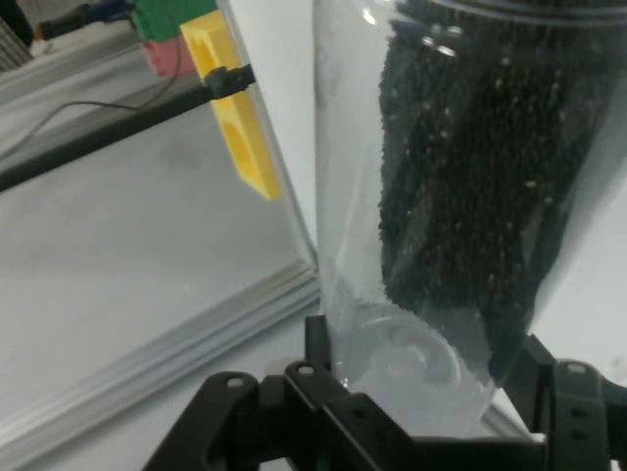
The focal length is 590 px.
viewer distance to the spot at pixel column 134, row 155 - 67.8 in
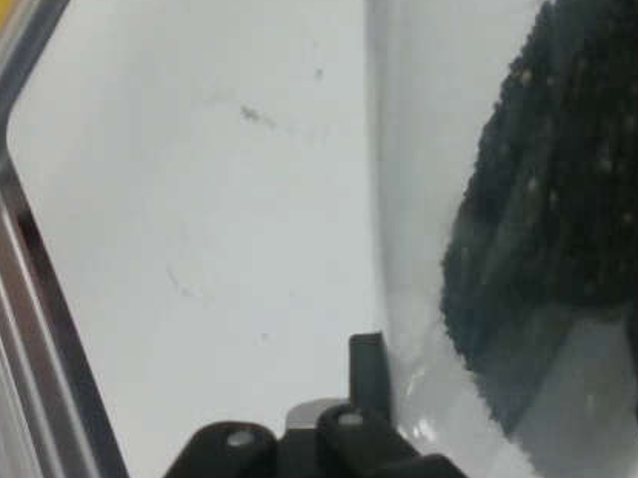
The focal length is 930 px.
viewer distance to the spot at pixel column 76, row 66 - 29.1 in
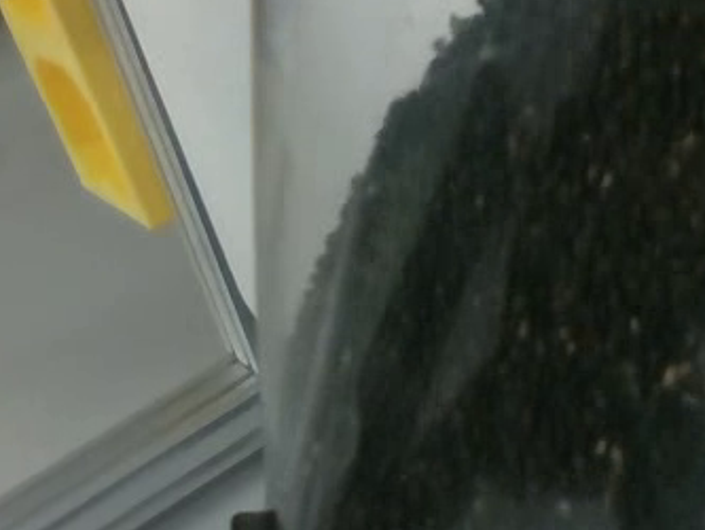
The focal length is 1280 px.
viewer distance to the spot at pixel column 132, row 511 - 36.9 in
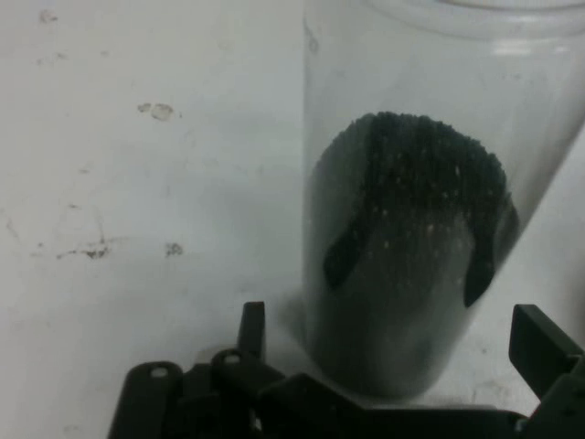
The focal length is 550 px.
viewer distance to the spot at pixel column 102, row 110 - 12.5 in
